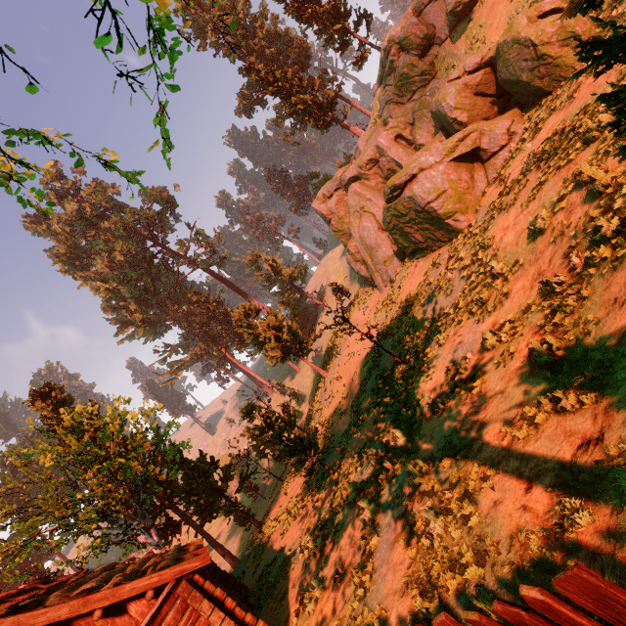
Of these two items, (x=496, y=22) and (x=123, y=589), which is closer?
(x=123, y=589)

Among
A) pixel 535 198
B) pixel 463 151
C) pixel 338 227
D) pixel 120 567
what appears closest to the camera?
pixel 535 198

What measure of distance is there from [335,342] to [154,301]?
4356cm

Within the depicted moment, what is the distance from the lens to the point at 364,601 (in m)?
7.08

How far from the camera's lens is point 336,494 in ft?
42.5

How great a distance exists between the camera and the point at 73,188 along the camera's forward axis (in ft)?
195

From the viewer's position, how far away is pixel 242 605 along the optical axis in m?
12.0

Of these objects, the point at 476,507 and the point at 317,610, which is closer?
the point at 476,507

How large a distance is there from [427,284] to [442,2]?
75.1 ft

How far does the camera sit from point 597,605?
2.29m

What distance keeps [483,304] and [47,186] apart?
79.1 meters

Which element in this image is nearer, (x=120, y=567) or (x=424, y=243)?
(x=120, y=567)

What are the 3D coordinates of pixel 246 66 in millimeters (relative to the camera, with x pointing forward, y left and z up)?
(36469, 7693, 28776)

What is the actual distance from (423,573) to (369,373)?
14.0 m

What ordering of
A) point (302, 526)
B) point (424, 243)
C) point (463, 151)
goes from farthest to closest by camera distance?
point (424, 243) → point (463, 151) → point (302, 526)

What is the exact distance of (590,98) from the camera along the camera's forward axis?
11672 millimetres

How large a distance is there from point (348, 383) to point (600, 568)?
2178cm

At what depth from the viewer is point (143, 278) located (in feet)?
190

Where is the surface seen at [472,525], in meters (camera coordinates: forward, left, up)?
(5.71, -2.92, -3.88)

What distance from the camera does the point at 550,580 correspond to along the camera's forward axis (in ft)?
13.4

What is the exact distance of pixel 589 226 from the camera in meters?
7.88

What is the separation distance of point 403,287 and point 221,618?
19.7 metres

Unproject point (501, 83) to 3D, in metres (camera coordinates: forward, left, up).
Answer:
(16.69, -10.04, 12.23)
